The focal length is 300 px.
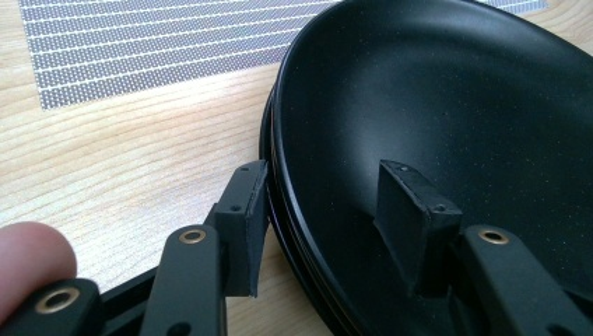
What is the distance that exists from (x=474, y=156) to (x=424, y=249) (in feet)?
0.38

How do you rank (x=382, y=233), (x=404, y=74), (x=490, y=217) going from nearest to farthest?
1. (x=382, y=233)
2. (x=490, y=217)
3. (x=404, y=74)

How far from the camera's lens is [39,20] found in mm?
165

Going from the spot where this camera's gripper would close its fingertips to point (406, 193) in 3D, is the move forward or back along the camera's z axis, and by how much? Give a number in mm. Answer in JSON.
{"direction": "back", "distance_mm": 34}

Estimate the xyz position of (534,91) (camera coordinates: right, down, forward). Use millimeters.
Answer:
(143, -45, 179)

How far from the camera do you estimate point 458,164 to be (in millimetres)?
157

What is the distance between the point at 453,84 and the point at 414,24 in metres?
0.04

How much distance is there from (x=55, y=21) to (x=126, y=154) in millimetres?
99

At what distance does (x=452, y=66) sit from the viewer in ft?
0.59

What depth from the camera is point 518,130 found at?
0.568 ft

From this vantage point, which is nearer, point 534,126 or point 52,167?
point 52,167

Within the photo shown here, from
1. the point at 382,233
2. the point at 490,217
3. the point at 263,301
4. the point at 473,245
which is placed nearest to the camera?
the point at 473,245

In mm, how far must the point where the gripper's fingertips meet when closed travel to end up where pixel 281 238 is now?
31

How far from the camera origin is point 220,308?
0.05m

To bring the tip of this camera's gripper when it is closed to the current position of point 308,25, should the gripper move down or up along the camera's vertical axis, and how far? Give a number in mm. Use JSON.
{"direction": "up", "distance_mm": 66}

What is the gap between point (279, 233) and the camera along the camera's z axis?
0.295ft

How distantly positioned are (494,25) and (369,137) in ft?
0.38

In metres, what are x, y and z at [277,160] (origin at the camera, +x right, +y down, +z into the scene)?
(-0.005, -0.002, 0.088)

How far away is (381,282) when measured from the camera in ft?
0.32

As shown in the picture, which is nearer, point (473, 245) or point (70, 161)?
point (473, 245)

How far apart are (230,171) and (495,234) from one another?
10.9cm

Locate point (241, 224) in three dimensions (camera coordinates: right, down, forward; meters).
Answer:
(-0.012, 0.013, 0.068)

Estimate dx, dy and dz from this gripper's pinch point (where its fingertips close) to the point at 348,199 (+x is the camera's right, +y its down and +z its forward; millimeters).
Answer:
(10, 6, 3)

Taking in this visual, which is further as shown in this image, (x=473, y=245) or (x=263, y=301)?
(x=263, y=301)

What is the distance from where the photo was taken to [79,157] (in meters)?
0.13

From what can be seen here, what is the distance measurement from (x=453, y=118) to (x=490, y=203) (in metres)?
0.05

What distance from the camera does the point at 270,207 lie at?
0.09 metres
